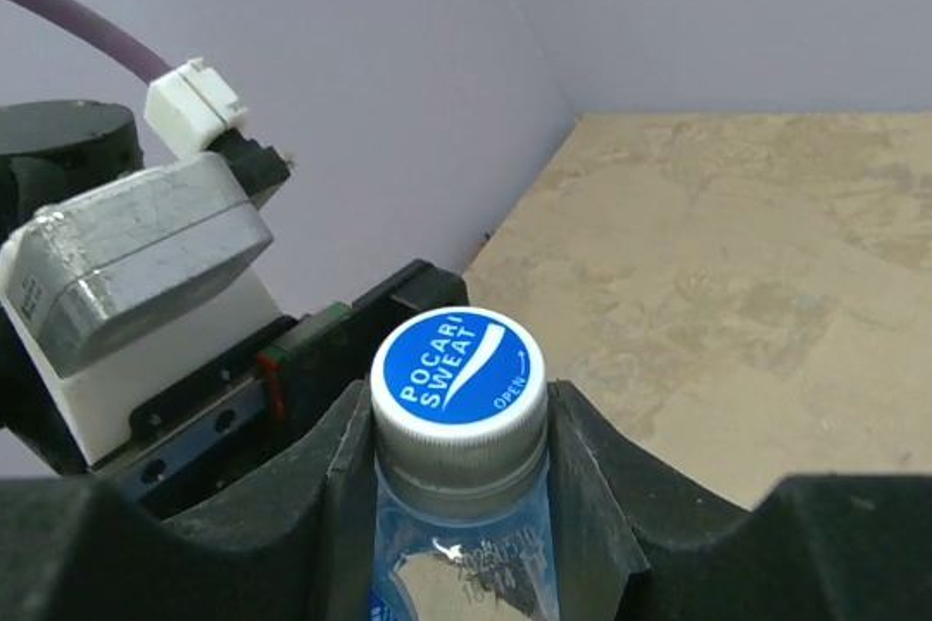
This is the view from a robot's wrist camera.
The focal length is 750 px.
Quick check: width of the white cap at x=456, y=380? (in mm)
Somewhere near 27 millimeters.

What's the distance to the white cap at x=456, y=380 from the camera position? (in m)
Its depth is about 0.120 meters.

